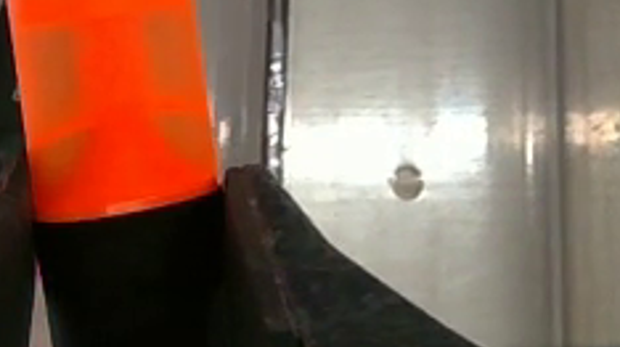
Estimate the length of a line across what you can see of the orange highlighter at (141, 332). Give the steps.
Real span: about 2.2 cm
Opposite edges: (54, 342), (217, 324)
Span in pixels = sqrt((217 - 54)^2 + (342 - 324)^2) = 164 px
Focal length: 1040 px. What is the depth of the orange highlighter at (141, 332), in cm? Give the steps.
Depth = focal length * real span / span in pixels = 1040 * 2.2 / 164 = 14.0 cm
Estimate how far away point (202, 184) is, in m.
0.137
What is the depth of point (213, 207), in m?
0.137
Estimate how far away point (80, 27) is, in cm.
13.5
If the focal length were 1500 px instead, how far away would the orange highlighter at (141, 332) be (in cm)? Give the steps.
Depth = focal length * real span / span in pixels = 1500 * 2.2 / 164 = 20.1 cm
